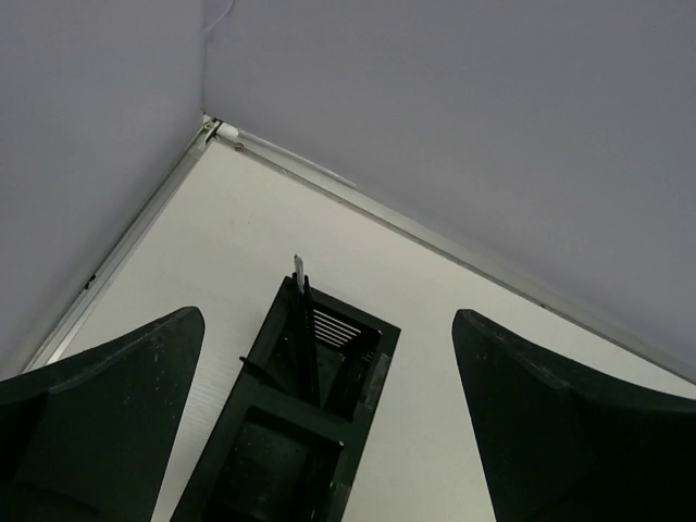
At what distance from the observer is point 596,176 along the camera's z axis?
401 mm

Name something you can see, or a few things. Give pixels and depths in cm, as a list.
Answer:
- black rack (370, 375): 33.0 cm
- dark pencil (300, 285): 32.4 cm

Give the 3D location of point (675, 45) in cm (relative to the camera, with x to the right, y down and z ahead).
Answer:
(22.4, -15.0, 28.4)

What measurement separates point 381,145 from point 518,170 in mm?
150

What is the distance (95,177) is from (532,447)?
410 mm

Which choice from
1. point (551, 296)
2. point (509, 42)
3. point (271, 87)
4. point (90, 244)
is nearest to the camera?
point (509, 42)

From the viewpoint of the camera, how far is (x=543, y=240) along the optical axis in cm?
51.5

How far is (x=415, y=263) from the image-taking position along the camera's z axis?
538 millimetres

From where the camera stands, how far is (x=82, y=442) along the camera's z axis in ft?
0.27

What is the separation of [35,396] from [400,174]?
478mm

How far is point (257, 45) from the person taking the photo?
425 mm

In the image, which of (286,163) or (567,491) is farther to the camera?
(286,163)

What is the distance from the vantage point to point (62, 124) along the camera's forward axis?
306mm

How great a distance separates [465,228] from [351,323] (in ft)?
0.90

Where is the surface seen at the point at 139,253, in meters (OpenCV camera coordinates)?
(-0.215, -0.015, 0.445)

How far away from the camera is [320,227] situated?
51.9cm

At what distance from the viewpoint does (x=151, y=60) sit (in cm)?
37.2
